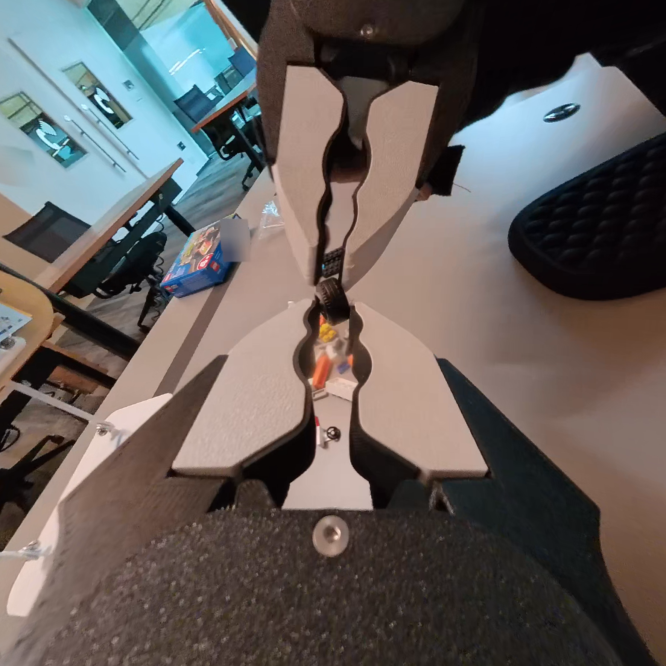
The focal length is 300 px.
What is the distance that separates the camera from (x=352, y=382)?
27.0 centimetres

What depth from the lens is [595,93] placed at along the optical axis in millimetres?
341

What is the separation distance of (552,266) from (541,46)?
13.8 centimetres

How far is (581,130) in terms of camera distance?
1.041 feet

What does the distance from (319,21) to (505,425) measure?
0.535ft

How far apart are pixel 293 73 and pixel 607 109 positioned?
0.387 meters

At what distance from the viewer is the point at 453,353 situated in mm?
246

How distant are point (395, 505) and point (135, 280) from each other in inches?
106.58

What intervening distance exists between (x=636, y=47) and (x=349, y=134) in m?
0.239

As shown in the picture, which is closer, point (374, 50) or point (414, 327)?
point (374, 50)

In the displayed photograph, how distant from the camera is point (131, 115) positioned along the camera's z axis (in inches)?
187.69

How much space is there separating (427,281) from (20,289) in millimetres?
445

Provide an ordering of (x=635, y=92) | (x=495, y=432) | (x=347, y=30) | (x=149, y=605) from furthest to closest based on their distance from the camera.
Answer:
1. (x=635, y=92)
2. (x=347, y=30)
3. (x=495, y=432)
4. (x=149, y=605)

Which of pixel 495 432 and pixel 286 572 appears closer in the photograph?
pixel 286 572

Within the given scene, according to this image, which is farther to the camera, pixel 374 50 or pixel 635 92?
pixel 635 92

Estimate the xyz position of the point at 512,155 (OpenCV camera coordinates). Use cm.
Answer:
(21.4, -21.0, 35.3)

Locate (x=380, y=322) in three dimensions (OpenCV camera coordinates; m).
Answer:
(0.018, -0.004, 0.111)

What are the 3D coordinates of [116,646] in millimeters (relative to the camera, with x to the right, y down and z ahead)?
(-27, 39, 39)

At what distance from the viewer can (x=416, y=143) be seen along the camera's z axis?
4.95 inches

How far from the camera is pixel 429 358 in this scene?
0.308ft

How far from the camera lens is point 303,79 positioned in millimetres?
128

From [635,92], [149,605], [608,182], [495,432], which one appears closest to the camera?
[149,605]

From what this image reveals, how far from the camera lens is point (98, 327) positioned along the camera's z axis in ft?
4.436
